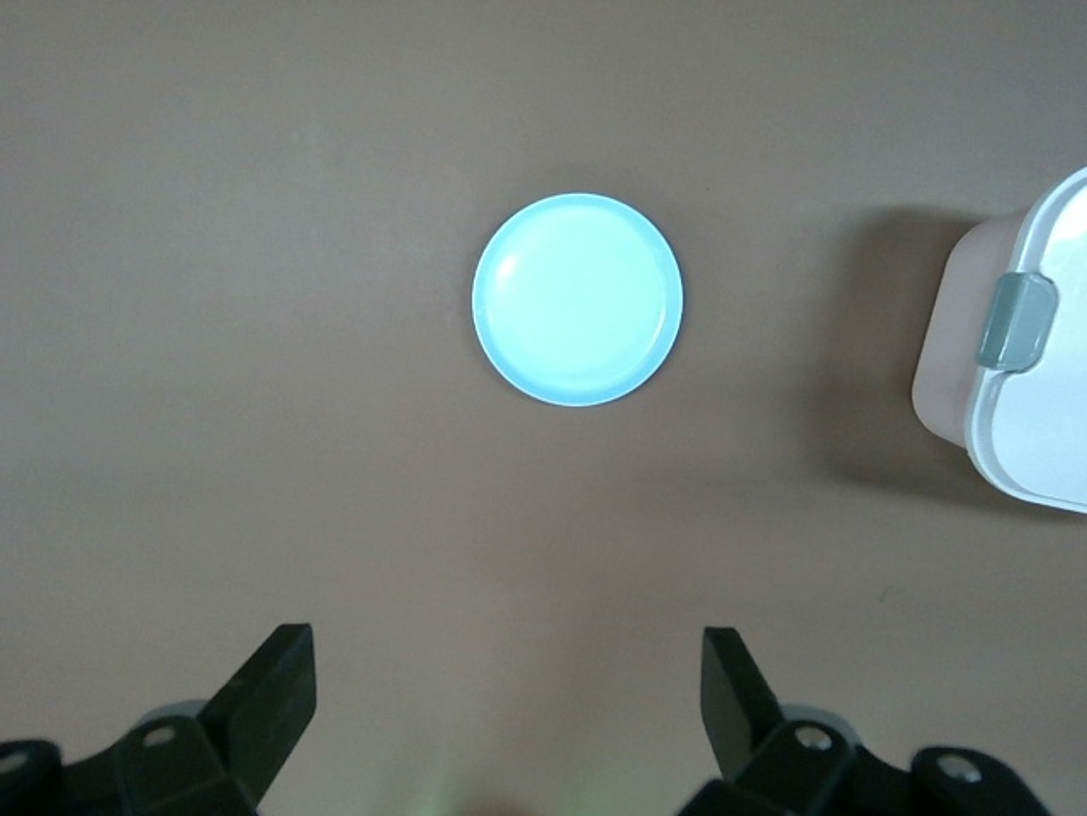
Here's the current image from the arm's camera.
How wide should I open the fingers to get around the blue plate @ (580, 288)?
A. 1 inch
B. 2 inches
C. 7 inches
D. 4 inches
C

